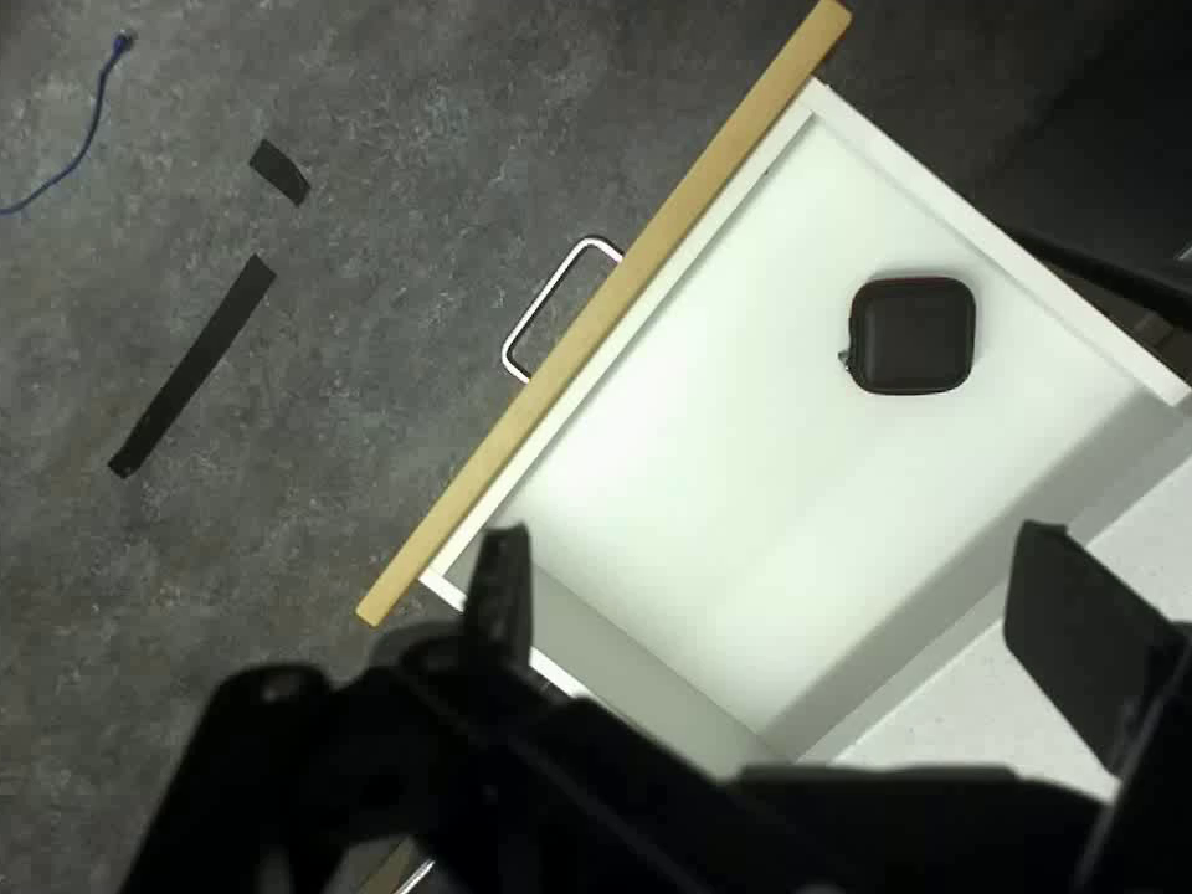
Input: Before I do anything, I need to know how wide the small black case is.
Output: 7.4 cm
Input: The dark strip or the drawer, which one's closer?
Output: the drawer
Input: Tell me the distance between the small black case at pixel (x=913, y=337) and the dark strip at pixel (x=191, y=368).
Output: 126.6 cm
Input: please estimate depth for the small black case
Output: 56.1 cm
